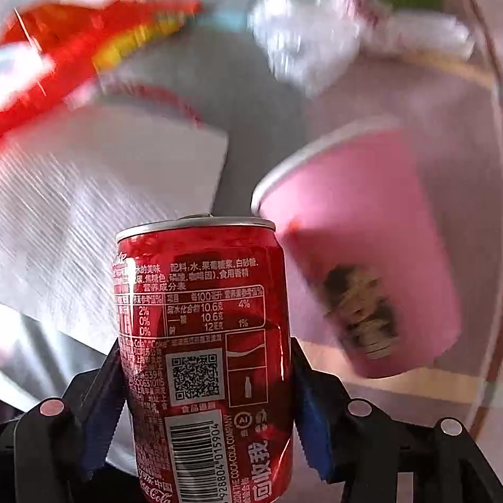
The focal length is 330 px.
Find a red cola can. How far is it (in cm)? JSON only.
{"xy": [207, 294], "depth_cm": 8.4}
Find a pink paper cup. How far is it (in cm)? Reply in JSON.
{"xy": [361, 252], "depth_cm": 10.0}
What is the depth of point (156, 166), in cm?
15.2
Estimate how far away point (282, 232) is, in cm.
12.5
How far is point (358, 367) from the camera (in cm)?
11.8
